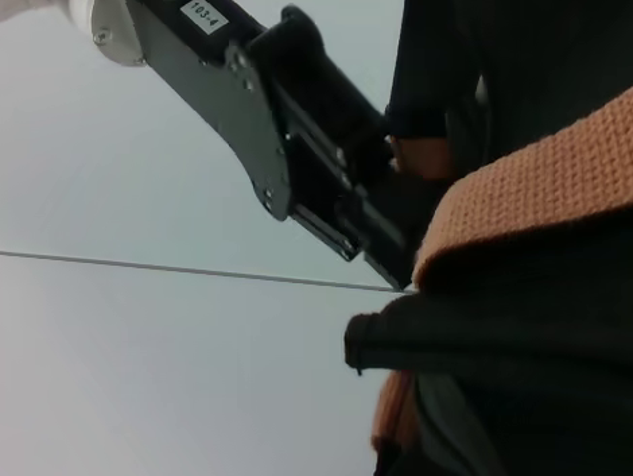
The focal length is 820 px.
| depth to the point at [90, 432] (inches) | 24 |
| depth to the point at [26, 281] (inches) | 26 |
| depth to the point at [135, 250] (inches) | 27 |
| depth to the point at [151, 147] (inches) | 29 |
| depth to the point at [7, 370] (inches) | 25 |
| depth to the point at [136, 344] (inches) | 25 |
